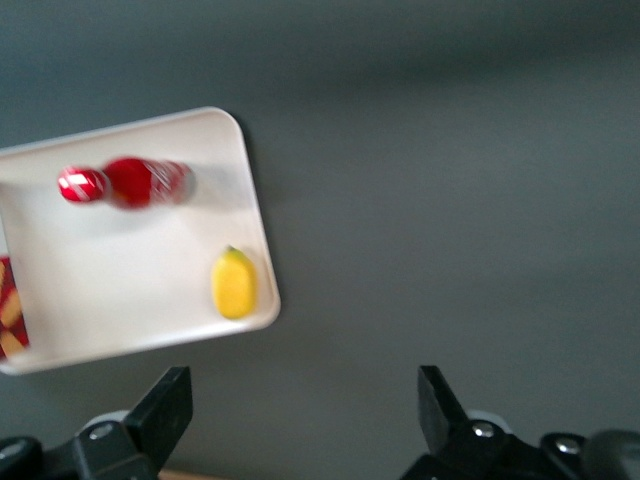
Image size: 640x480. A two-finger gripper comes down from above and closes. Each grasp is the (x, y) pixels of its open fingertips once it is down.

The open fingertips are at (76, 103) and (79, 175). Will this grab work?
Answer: No

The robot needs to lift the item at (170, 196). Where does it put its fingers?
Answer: [[104, 154], [109, 216]]

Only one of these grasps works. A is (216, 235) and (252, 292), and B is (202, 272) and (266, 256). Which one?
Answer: B

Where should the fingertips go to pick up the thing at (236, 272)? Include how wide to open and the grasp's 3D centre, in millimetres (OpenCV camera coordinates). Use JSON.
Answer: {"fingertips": [[210, 281], [265, 278]], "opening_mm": 67, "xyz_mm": [-103, 47, 460]}

